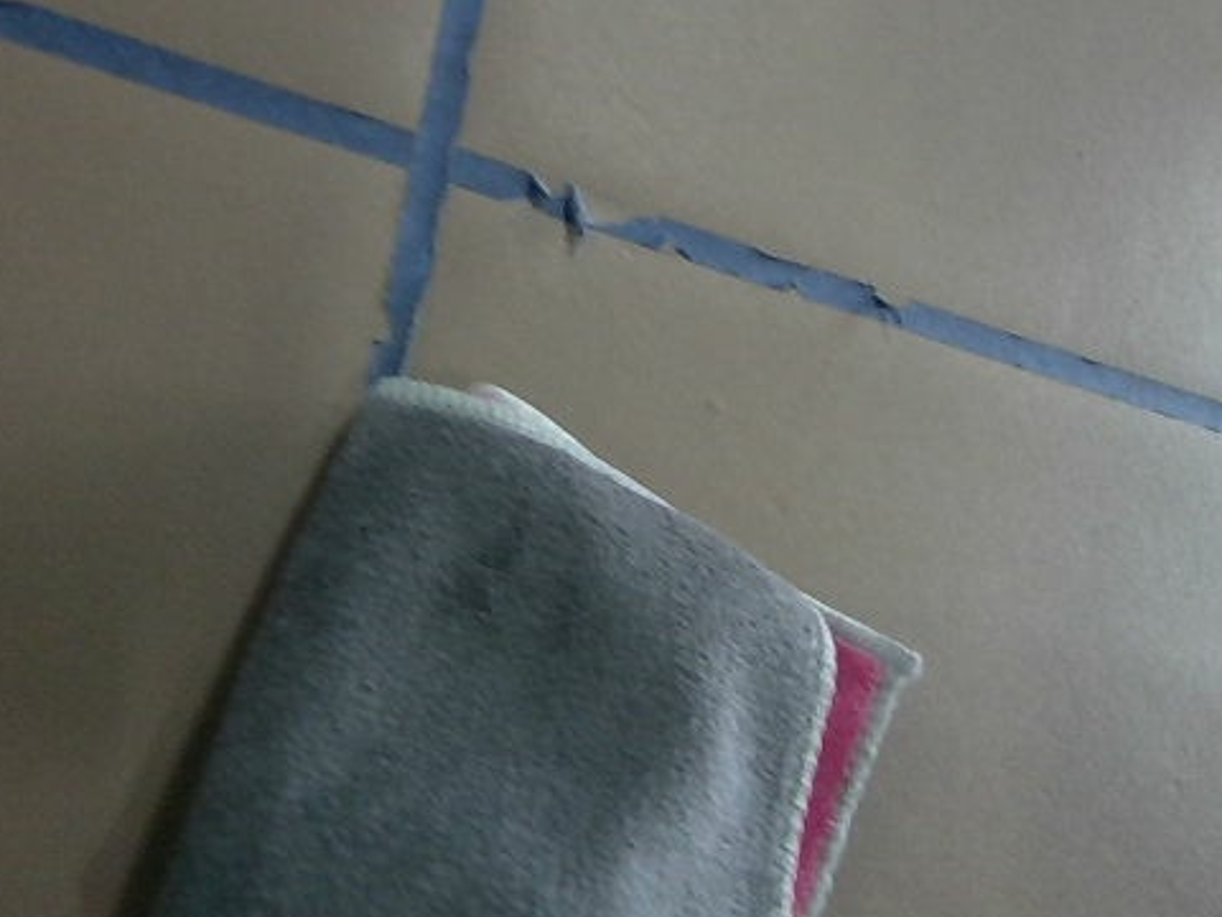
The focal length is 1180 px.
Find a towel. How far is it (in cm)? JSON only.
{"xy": [533, 719], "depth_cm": 24.6}
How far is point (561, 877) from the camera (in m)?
0.239
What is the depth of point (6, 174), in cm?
23.5
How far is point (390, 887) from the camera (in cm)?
22.5
